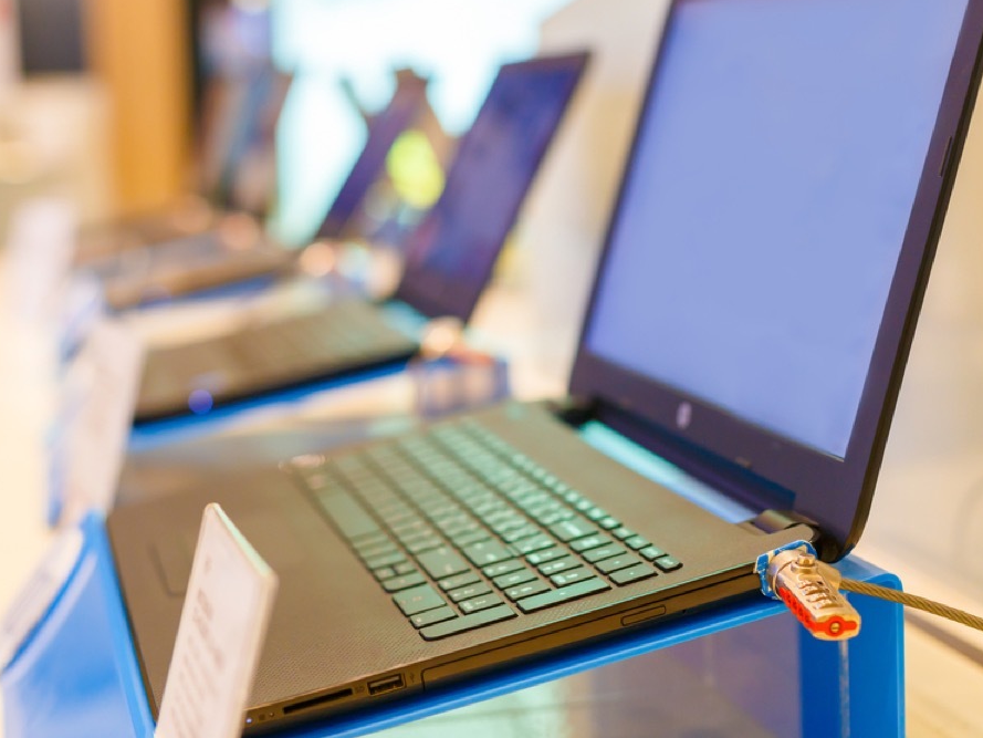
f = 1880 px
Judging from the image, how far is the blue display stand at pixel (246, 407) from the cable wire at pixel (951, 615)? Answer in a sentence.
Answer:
My estimate is 52.4 cm.
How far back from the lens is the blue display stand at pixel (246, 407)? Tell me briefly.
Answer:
Depth: 107.8 cm.
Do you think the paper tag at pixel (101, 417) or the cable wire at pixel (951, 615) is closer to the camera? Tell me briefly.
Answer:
Looks like the cable wire.
